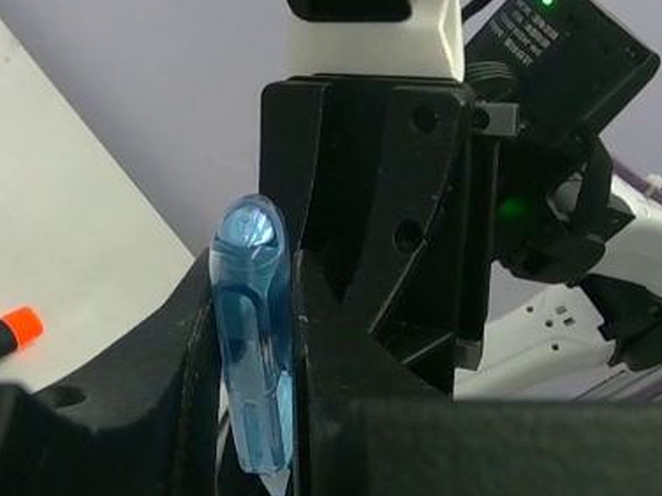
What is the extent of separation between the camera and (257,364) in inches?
5.12

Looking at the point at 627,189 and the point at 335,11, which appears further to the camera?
the point at 627,189

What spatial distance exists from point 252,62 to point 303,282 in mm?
694

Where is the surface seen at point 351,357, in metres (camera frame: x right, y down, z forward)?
(0.003, 0.014, 0.091)

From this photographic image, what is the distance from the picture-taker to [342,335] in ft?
0.331

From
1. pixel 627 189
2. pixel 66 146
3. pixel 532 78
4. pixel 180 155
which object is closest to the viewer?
pixel 532 78

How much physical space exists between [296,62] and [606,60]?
4.56 inches

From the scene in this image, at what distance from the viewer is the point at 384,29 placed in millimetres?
211

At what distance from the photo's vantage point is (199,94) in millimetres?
799

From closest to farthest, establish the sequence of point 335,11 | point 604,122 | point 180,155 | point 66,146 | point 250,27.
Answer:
1. point 335,11
2. point 604,122
3. point 66,146
4. point 250,27
5. point 180,155

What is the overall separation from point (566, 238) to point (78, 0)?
27.13 inches

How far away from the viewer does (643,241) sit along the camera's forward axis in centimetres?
40.6

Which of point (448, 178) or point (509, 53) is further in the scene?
point (509, 53)

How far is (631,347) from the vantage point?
0.523 m

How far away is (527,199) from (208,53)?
563 mm

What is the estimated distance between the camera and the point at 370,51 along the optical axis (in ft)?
0.702

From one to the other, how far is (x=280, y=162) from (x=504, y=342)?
1.242ft

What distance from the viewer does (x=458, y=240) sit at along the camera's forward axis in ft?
0.679

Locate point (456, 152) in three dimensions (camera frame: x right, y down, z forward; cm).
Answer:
(3.4, -2.7, 18.9)

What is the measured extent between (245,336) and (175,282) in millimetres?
639

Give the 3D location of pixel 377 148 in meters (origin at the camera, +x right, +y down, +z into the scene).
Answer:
(0.014, -0.030, 0.205)

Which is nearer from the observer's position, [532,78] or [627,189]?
[532,78]

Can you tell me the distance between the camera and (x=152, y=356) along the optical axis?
9.1 centimetres
